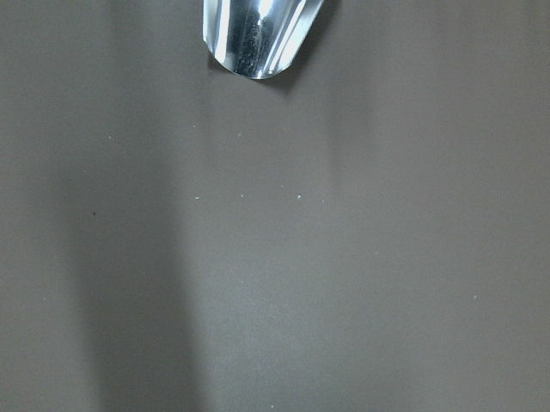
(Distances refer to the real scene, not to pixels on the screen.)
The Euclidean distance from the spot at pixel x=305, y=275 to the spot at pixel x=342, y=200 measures 0.07 m.
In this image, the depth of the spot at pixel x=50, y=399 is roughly 0.33 m.
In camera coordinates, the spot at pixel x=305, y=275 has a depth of 0.33 m.
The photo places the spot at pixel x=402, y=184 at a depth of 0.33 m.
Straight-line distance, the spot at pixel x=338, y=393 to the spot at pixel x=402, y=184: 0.19 m.
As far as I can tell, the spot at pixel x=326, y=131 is 0.32 m from the camera.
